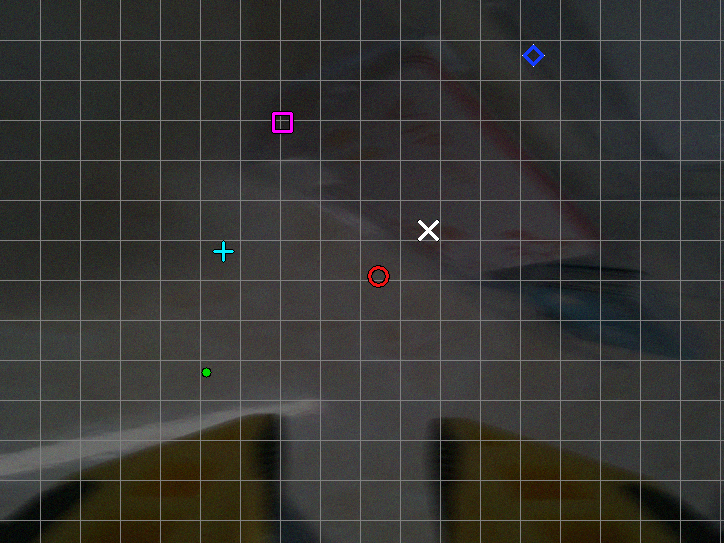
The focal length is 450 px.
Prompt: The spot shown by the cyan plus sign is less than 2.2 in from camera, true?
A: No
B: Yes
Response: A

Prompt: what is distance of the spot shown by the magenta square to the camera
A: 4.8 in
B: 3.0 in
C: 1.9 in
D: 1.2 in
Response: A

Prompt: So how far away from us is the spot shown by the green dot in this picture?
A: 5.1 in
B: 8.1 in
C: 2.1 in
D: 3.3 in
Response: A

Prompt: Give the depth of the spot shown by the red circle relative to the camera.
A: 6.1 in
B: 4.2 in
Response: A

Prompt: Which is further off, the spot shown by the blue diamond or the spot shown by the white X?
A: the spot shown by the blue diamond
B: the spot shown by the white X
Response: A

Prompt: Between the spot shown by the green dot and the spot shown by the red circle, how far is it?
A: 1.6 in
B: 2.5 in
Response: B

